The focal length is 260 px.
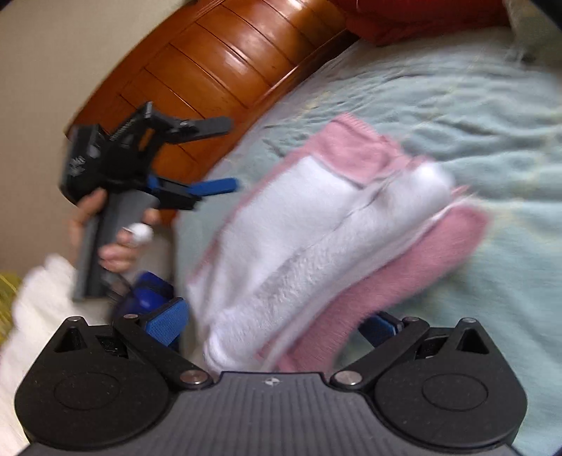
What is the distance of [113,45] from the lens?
1.999ft

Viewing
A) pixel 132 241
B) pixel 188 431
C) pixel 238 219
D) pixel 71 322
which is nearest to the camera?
pixel 188 431

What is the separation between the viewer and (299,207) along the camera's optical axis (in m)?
0.23

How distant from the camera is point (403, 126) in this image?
0.27 meters

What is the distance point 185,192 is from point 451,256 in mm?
269

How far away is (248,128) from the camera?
0.82 m

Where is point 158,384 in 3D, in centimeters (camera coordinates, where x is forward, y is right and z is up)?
(5.2, -2.7, -3.5)

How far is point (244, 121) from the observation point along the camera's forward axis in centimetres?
81.3

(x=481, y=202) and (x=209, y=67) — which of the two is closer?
(x=481, y=202)

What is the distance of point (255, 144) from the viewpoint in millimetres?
648

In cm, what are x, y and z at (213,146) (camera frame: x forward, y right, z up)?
(81.1, -19.6, 31.4)

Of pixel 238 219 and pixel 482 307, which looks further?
pixel 238 219

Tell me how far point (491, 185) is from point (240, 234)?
23.9 cm

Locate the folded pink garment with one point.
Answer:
(351, 246)

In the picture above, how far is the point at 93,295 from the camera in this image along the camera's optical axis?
19.9 cm

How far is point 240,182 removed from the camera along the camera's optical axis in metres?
0.53

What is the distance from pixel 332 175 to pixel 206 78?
2.463ft

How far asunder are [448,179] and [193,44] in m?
0.90
